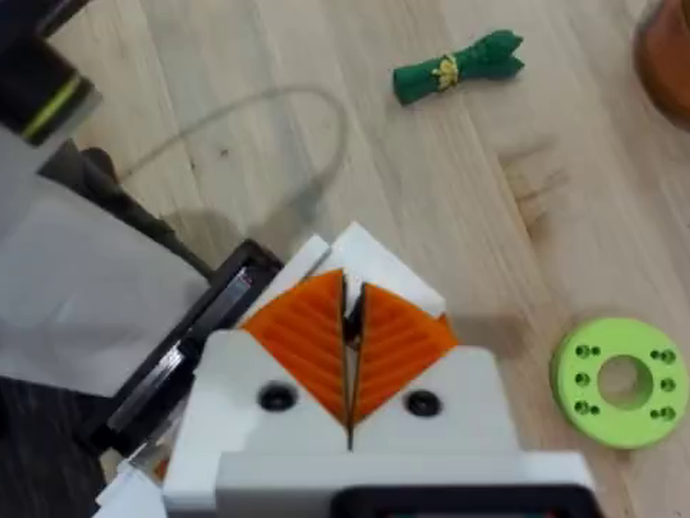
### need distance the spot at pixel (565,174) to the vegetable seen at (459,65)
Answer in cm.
~11.7cm

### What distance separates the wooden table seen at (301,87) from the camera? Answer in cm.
~41.9cm

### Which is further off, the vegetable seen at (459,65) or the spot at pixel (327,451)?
the vegetable seen at (459,65)

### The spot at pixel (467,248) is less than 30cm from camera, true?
no

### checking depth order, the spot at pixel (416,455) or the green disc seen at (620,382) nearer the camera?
the spot at pixel (416,455)

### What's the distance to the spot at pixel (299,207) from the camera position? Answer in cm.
~40.9cm

